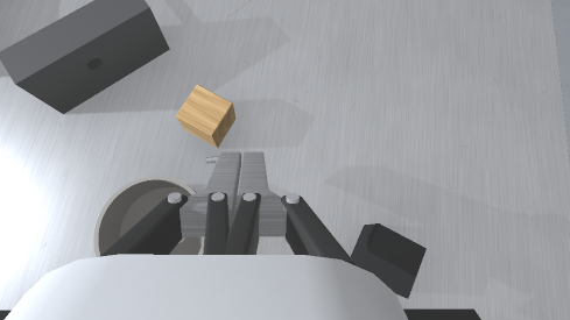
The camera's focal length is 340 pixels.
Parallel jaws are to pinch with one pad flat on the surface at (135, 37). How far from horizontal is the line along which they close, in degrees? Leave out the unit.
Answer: 0
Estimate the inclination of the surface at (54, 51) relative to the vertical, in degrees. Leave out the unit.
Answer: 90
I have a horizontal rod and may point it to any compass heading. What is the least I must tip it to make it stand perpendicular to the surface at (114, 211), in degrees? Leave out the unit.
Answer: 1
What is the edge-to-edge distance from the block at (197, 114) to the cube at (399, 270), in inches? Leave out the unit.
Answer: 3.7
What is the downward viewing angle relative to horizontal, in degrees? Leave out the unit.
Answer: 77
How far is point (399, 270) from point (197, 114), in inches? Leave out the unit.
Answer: 4.9
